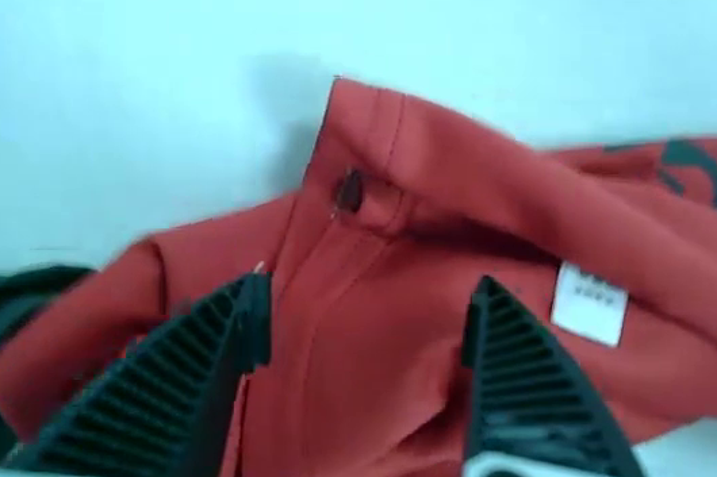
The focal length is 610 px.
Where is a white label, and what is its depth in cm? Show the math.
Position in the image: (583, 303)
Endpoints: (555, 292), (623, 318)
Size in pixels = √((623 − 555)² + (318 − 292)²) = 73 px
True size ≈ 1.9 cm
Depth = focal length × true size / size in pixels = 610 × 1.9 / 73 = 15.9 cm
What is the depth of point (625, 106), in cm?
17.6
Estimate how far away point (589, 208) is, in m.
0.149
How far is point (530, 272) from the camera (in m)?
0.160
